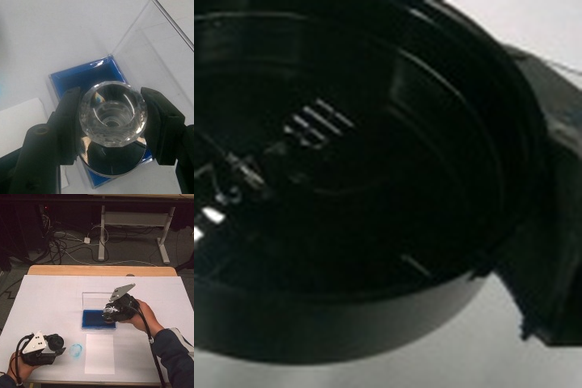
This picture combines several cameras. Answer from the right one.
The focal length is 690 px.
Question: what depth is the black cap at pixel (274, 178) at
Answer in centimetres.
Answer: 9.8 centimetres.

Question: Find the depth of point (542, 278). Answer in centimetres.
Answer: 9.4 centimetres.

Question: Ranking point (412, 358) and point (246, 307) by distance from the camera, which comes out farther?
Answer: Point (412, 358).

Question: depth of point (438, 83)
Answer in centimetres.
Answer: 11.0 centimetres.

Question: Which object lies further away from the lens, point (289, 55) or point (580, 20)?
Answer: Point (580, 20).

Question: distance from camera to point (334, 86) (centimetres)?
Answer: 11.2 centimetres.

